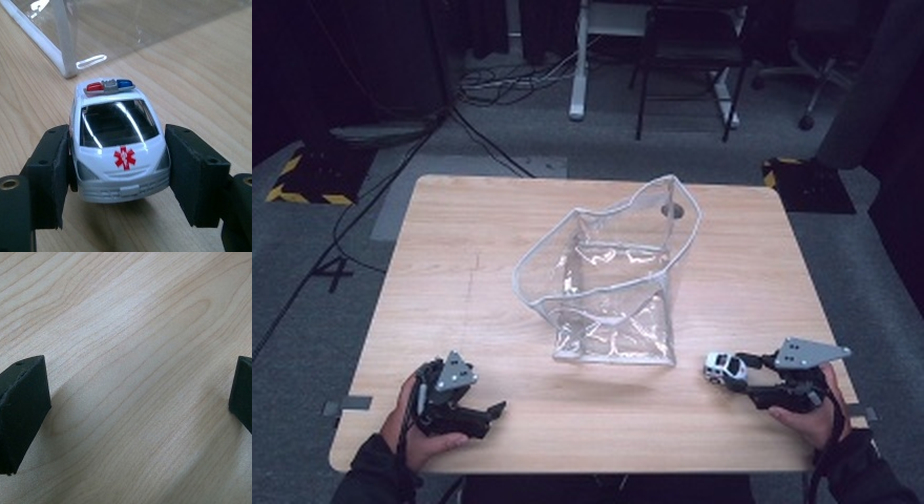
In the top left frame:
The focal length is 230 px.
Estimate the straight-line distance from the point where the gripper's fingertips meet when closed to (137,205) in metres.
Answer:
0.038

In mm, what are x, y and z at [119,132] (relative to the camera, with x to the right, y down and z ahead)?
(-3, 2, 82)

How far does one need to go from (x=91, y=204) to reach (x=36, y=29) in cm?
16.3

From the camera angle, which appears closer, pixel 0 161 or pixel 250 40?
pixel 0 161

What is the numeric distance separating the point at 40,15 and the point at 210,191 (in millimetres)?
227

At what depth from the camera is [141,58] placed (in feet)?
0.635

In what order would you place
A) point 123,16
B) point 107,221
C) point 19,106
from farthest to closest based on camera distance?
point 123,16
point 19,106
point 107,221

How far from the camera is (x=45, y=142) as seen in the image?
0.261 feet

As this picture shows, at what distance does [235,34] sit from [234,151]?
0.433 feet

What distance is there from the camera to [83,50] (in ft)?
0.631

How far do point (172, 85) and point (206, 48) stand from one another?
6.0 centimetres

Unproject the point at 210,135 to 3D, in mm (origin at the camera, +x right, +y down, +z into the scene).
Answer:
(53, 6, 153)

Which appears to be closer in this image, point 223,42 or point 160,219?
point 160,219

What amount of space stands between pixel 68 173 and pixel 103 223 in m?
0.042

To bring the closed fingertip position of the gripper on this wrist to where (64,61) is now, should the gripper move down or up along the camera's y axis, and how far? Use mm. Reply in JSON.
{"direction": "up", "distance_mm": 53}

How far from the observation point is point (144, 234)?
0.372 ft

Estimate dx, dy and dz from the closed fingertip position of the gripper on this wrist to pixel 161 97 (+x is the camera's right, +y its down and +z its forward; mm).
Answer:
(30, -27, 56)

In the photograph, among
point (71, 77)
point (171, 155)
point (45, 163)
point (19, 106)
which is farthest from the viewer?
point (71, 77)

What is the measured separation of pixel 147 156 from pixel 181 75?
0.121 metres

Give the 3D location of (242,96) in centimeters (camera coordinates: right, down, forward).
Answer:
(8.4, -2.2, 17.6)

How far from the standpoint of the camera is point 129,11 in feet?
0.780

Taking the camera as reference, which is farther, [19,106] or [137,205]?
[19,106]

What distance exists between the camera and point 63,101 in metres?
0.158

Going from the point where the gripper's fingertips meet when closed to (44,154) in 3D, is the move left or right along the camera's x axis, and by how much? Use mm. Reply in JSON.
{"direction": "left", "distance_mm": 21}

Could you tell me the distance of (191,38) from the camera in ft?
0.709

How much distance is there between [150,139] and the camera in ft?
0.275

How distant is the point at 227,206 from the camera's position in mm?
71
